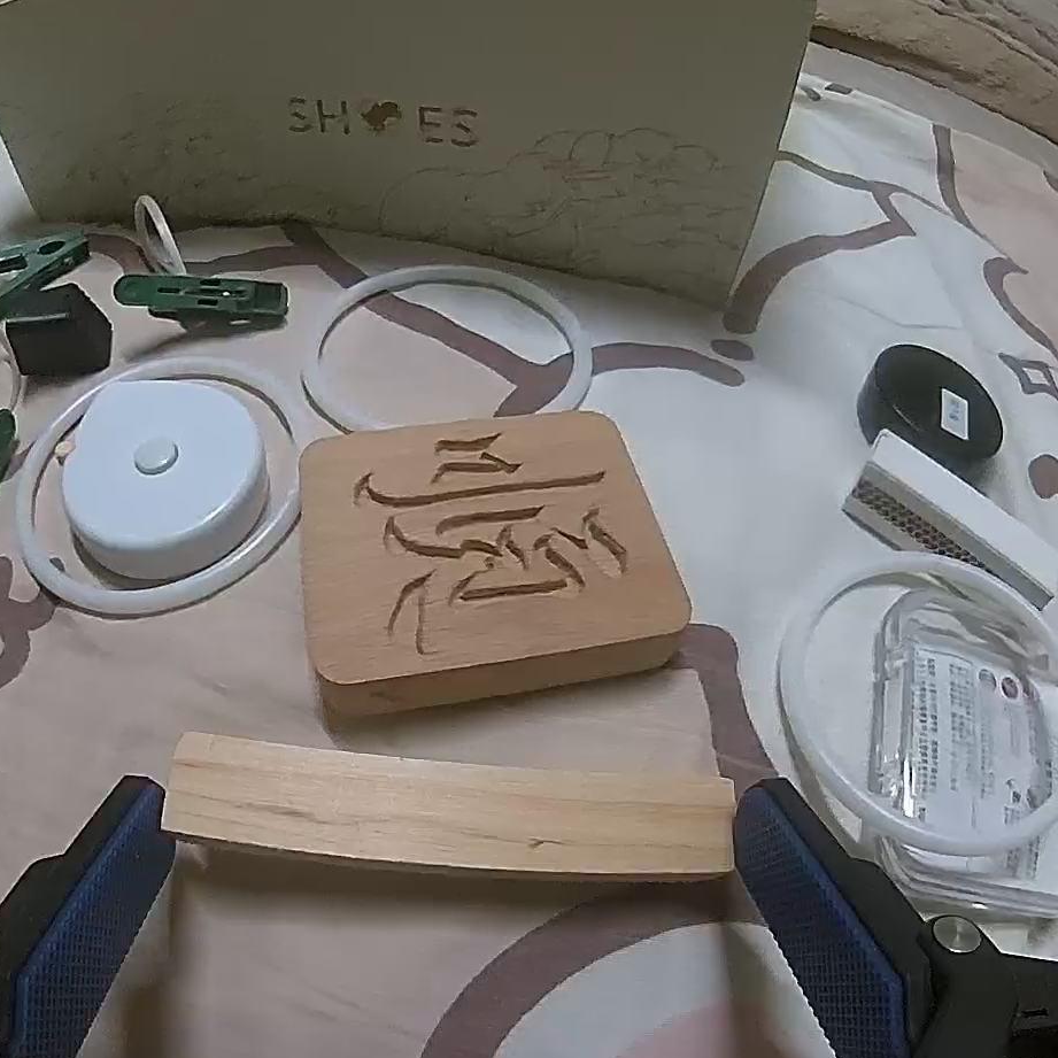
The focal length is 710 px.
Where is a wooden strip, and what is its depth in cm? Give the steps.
Pixel: (294, 800)
Endpoints: (445, 869), (453, 764)
Size in the image = √((453 − 445)² + (869 − 764)²) = 105 px
True size ≈ 1.7 cm
Depth = focal length × true size / size in the image = 710 × 1.7 / 105 = 11.5 cm
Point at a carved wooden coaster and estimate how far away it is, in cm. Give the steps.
Pixel: (473, 556)
Endpoints: (303, 582), (660, 530)
Size in the image = √((660 − 303)² + (582 − 530)²) = 361 px
True size ≈ 7.3 cm
Depth = focal length × true size / size in the image = 710 × 7.3 / 361 = 14.4 cm
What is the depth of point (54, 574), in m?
0.147
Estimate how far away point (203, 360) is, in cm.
18.5
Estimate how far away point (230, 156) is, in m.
0.206
